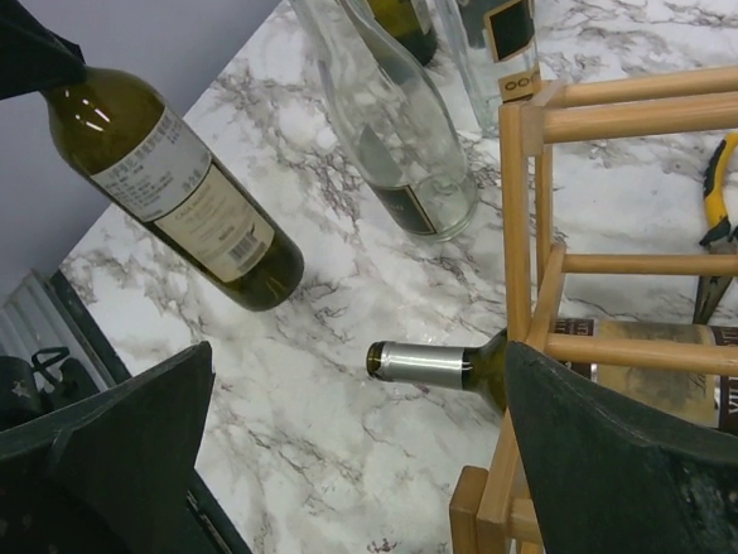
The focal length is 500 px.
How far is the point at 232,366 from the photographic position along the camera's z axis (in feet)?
1.669

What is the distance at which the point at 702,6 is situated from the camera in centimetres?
45.0

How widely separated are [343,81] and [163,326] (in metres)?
0.387

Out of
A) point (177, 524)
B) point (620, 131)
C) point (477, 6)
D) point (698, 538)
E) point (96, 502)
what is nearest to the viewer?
point (698, 538)

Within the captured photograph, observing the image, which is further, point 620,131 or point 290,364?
point 290,364

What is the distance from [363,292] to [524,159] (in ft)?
0.949

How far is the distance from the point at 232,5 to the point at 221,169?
48.9 cm

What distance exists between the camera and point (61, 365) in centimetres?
60.1

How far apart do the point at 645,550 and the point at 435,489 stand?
1.111 feet

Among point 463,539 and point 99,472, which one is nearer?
point 99,472

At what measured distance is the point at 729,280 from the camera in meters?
0.349

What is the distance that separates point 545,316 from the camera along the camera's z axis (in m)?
0.246

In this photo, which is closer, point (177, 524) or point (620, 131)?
point (177, 524)

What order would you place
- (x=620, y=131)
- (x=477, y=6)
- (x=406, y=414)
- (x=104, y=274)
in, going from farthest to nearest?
(x=104, y=274), (x=406, y=414), (x=477, y=6), (x=620, y=131)

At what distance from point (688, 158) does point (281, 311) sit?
1.284 feet

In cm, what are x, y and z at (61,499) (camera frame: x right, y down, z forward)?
(-4.9, 3.5, 7.7)

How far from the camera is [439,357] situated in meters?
0.326

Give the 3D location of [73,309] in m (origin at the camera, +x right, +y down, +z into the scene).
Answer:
(-0.391, 0.044, 0.653)

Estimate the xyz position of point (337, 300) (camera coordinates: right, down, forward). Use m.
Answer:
(-0.031, 0.024, 0.487)

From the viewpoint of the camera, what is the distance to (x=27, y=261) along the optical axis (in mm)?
705

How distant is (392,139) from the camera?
13.17 inches

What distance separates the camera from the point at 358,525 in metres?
0.397

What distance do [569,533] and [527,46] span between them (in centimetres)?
38.1
